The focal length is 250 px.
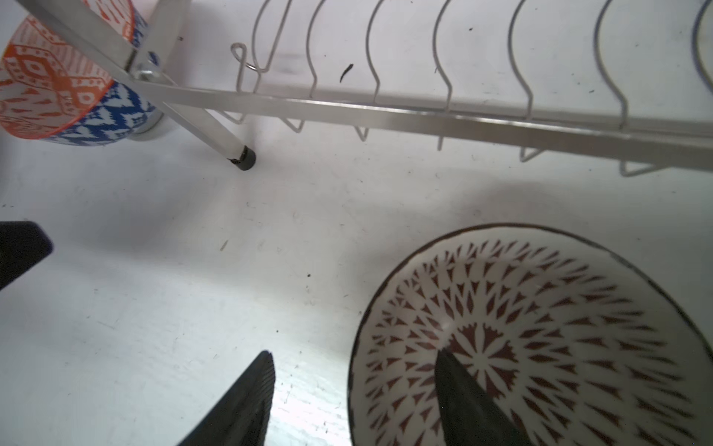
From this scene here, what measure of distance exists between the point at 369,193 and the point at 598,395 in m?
0.14

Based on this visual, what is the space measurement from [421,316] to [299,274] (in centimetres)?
8.0

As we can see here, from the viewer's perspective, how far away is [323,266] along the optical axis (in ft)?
0.53

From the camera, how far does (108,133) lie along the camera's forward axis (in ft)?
0.57

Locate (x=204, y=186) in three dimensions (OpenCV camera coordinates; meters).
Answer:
(-0.116, -0.024, 0.192)

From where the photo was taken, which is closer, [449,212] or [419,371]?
[419,371]

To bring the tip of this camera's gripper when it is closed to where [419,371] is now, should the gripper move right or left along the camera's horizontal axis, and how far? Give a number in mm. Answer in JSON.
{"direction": "right", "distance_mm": 34}

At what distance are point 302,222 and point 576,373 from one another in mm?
159

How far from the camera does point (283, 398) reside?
0.15 metres

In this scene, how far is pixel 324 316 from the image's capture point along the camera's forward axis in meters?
0.16

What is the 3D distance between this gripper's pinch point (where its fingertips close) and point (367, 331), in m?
0.01

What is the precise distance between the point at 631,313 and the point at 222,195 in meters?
0.23

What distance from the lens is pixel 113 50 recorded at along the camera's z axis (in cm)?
9.9

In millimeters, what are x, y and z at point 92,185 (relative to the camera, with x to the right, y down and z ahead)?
(-226, -27, 215)

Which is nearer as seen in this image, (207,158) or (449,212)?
(449,212)

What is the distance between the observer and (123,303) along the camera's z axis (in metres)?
0.18

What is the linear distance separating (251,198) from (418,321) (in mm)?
136

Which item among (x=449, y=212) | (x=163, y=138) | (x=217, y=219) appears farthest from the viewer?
(x=163, y=138)

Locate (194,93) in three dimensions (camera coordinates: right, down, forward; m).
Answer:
(-0.063, -0.046, 0.098)

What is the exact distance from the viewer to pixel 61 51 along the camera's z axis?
7.82 inches

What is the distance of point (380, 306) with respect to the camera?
0.10m

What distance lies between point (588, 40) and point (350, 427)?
0.24m

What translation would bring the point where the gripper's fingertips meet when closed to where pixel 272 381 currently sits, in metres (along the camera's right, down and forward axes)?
(-0.031, 0.007, 0.001)

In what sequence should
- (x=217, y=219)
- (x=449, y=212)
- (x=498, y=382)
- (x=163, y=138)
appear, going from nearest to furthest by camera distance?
(x=498, y=382) < (x=449, y=212) < (x=217, y=219) < (x=163, y=138)

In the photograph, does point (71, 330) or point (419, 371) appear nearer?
point (419, 371)

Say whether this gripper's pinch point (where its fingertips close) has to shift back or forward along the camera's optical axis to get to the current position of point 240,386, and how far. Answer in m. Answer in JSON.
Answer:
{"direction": "back", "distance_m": 0.019}

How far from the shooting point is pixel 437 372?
93 millimetres
